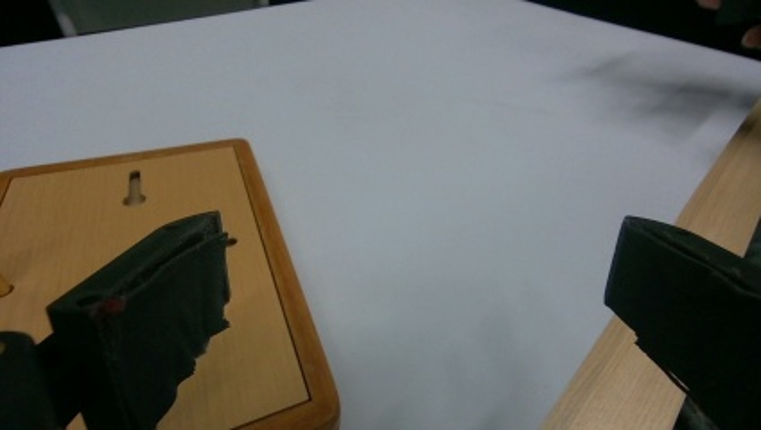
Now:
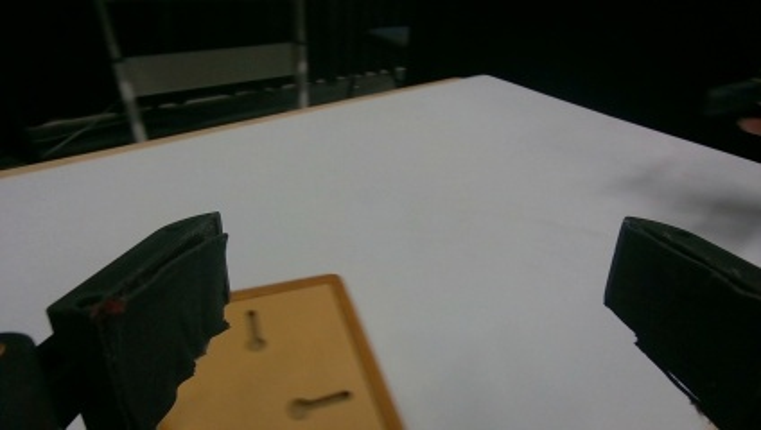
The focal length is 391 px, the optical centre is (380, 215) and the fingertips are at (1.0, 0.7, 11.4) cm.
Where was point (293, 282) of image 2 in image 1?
[192, 145]
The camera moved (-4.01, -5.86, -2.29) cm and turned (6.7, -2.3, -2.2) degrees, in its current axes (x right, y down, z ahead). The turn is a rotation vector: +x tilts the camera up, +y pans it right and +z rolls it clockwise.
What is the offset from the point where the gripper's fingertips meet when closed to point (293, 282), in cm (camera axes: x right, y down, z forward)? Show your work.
In image 1: (192, 145)
Lens distortion: small
With the camera's turn undone = (192, 145) rotated by (-6.7, 2.3, 2.2) degrees = (215, 186)
Shift in y = 186 - 282 = -96 px
Pixels from centre = 186 - 215 = -29 px
Depth = (focal length * move down - pixels from centre * move ahead) / shift = (391 * (-5.86) - (-29) * (-2.29)) / (-96) = (-2291.26 - 66.41) / (-96) = -2357.67 / (-96) = 24.6 cm
Right of the camera = (x - centre x) * depth / focal length = (293 - 380) * 24.6 / 391 = -5.5 cm
Down from the camera = (y - centre y) * depth / focal length = (282 - 215) * 24.6 / 391 = 4.2 cm
Offset = (right, down, depth) - fingertips = (-5.5, 4.2, 24.6) - (1.0, 0.7, 11.4) = (-6.5, 3.5, 13.2) cm
Between the fingers? no
